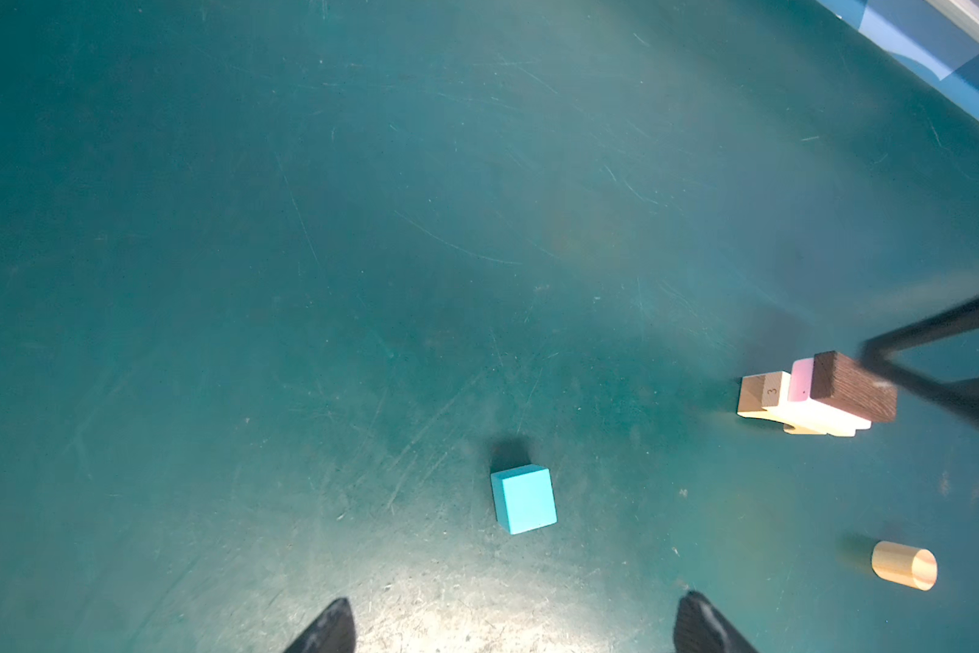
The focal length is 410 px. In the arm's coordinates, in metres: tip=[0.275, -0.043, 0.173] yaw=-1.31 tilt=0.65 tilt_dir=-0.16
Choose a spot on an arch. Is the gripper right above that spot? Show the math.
Arch: pixel (758, 394)
Where the gripper would land: (428, 504)
Gap right in the image: about 0.239 m
Gap up in the image: about 0.065 m
Image right, in the arm's axes = (cos(yaw), sin(yaw)) = (cos(-1.31), sin(-1.31)) = (0.258, -0.966)
Image up, in the arm's axes = (-sin(yaw), cos(yaw)) = (0.966, 0.258)
Move = gap right * image right + gap up * image up = 0.239 * (0.258, -0.966) + 0.065 * (0.966, 0.258) = (0.124, -0.214) m
Goal = tip + move = (0.275, -0.043) + (0.124, -0.214) = (0.399, -0.257) m
Distance to move = sqrt(0.124^2 + (-0.214)^2) = 0.247 m
Lined up (within 0.02 m)? 0.247 >= 0.02, so no
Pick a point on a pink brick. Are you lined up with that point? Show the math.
Pink brick: pixel (801, 382)
Where the gripper would land: (428, 504)
Gap right in the image: about 0.239 m
Gap up in the image: about 0.070 m
Image right, in the arm's axes = (cos(yaw), sin(yaw)) = (cos(-1.31), sin(-1.31)) = (0.258, -0.966)
Image up, in the arm's axes = (-sin(yaw), cos(yaw)) = (0.966, 0.258)
Move = gap right * image right + gap up * image up = 0.239 * (0.258, -0.966) + 0.070 * (0.966, 0.258) = (0.129, -0.213) m
Goal = tip + move = (0.275, -0.043) + (0.129, -0.213) = (0.404, -0.256) m
Distance to move = sqrt(0.129^2 + (-0.213)^2) = 0.249 m
Lined up (within 0.02 m)? 0.249 >= 0.02, so no
